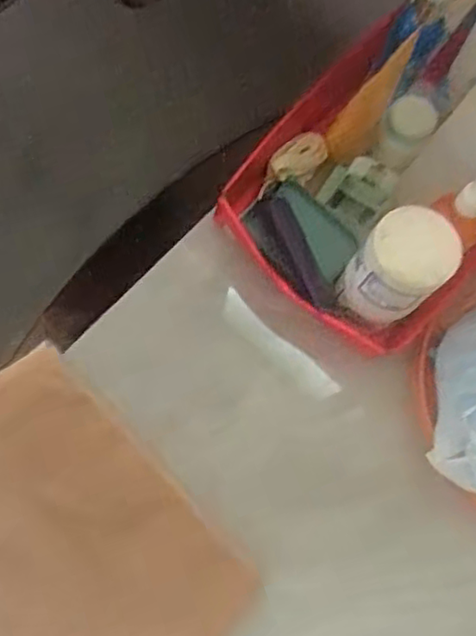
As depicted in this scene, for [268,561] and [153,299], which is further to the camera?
[153,299]

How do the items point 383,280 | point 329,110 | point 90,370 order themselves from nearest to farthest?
point 383,280 < point 90,370 < point 329,110

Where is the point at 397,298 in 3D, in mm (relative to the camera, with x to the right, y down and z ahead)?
(144, -17, 602)

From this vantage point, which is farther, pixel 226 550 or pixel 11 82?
pixel 11 82

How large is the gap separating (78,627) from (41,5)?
70.3 centimetres

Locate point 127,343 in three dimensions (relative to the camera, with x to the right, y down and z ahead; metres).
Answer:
(-0.121, 0.028, 0.670)

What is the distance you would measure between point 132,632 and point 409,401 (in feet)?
1.15

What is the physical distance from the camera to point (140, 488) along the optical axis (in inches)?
24.80

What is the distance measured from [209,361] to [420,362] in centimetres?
21.6

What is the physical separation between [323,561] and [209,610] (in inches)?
4.77

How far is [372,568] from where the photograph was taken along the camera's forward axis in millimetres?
622

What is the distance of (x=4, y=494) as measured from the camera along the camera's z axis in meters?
0.58

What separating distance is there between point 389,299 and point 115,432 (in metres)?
0.30

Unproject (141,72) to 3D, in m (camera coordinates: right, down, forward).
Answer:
(-0.121, -0.303, 0.778)

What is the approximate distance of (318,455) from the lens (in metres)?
0.66

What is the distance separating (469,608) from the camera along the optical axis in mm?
621

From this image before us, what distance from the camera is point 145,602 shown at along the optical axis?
1.899 ft

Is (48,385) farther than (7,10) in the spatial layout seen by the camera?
No

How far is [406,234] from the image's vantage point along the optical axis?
1.860 feet

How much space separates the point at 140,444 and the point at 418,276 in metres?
0.32

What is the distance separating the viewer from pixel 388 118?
714mm

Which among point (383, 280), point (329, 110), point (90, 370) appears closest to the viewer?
point (383, 280)

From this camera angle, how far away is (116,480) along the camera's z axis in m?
0.63
